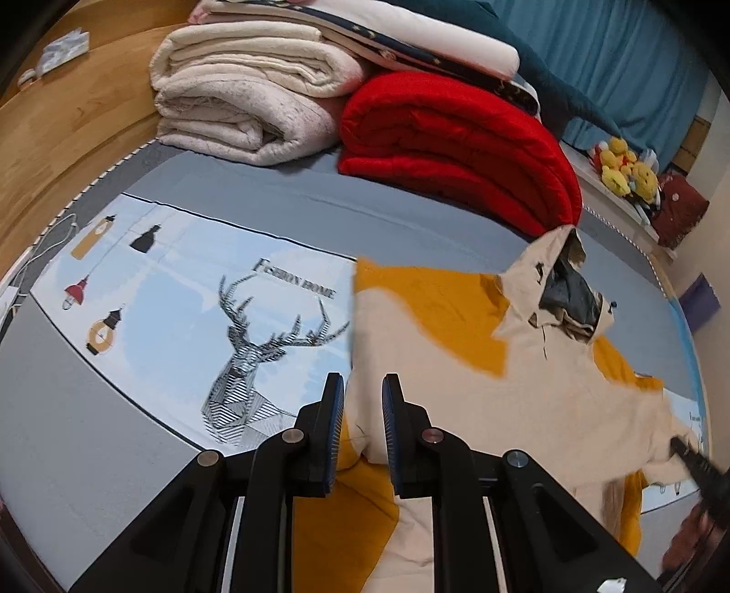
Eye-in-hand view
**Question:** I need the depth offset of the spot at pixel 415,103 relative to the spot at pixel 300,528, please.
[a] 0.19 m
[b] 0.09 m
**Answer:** [a] 0.19 m

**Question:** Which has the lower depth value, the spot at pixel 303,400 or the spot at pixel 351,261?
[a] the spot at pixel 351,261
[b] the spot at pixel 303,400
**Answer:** [b] the spot at pixel 303,400

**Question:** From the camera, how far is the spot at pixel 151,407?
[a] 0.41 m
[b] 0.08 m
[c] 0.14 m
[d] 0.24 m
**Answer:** [d] 0.24 m

